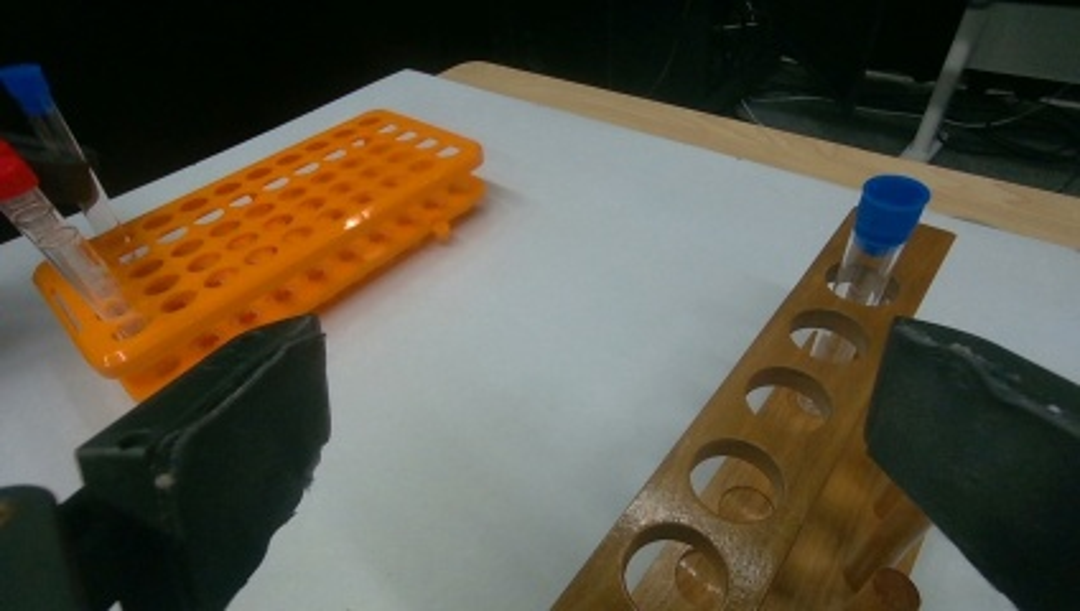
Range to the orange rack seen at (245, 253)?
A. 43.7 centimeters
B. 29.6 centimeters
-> B. 29.6 centimeters
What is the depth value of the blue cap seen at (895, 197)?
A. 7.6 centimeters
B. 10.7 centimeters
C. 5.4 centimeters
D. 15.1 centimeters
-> D. 15.1 centimeters
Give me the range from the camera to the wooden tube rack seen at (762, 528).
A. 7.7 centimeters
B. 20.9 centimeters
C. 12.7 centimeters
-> C. 12.7 centimeters
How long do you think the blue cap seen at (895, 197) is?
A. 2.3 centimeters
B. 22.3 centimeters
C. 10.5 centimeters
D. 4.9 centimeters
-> A. 2.3 centimeters
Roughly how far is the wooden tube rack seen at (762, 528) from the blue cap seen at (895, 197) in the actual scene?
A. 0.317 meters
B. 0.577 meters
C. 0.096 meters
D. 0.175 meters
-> C. 0.096 meters
